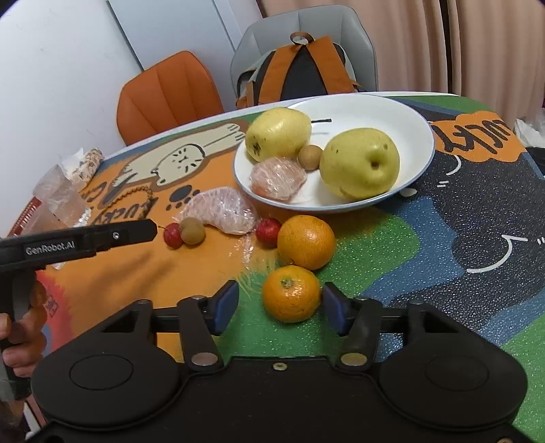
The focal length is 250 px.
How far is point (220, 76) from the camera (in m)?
0.959
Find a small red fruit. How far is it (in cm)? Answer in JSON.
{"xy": [267, 230], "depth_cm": 21.2}
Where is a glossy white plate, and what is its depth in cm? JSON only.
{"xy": [402, 113], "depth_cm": 24.2}
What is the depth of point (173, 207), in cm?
31.3
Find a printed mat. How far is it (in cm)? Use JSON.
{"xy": [391, 245], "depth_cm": 18.8}
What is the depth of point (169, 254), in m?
0.257
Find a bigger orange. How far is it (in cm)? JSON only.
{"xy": [306, 236], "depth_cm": 17.2}
